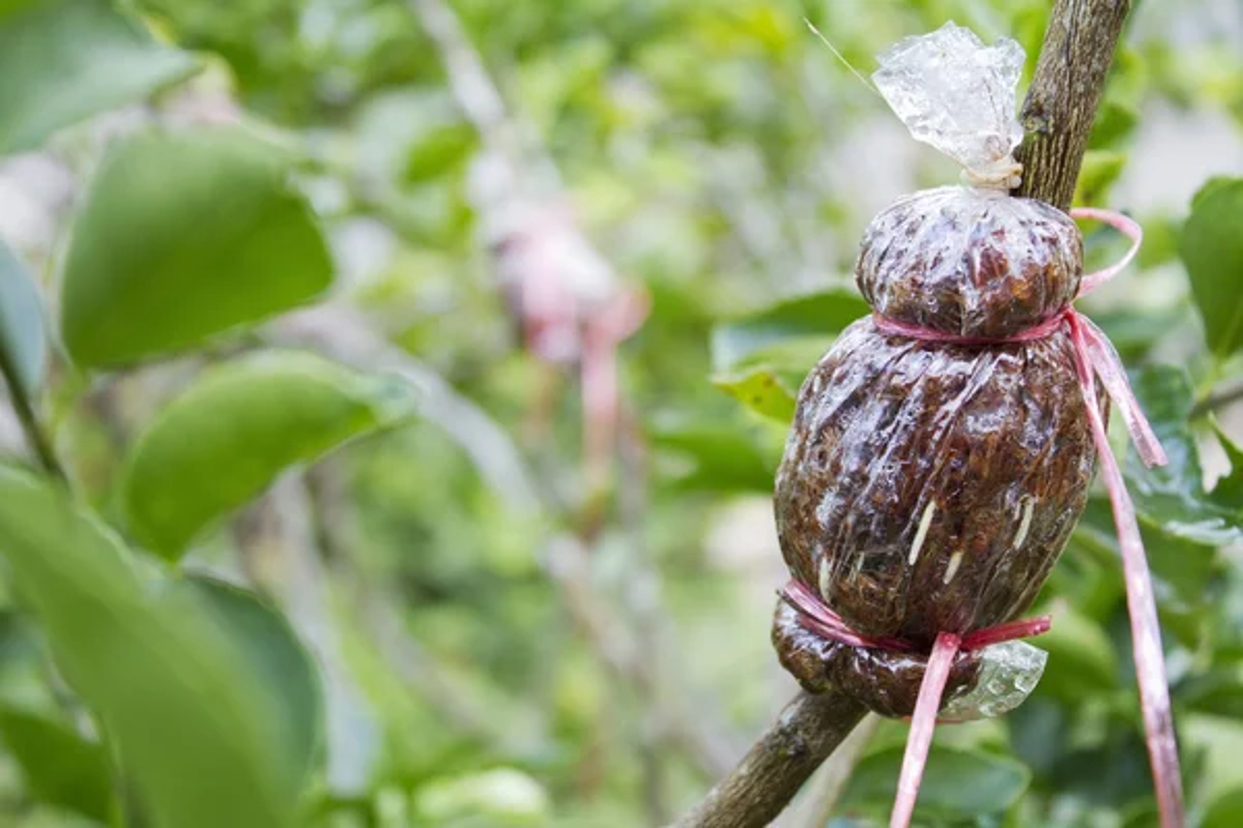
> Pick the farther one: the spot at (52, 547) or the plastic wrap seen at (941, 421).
the plastic wrap seen at (941, 421)
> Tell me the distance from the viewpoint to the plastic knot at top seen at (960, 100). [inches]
16.8 in
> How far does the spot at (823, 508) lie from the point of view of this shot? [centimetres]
41.8 cm
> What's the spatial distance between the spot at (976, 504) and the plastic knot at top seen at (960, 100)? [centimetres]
9.0 cm
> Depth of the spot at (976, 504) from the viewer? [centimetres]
40.6 cm
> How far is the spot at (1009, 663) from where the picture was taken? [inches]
16.7 in
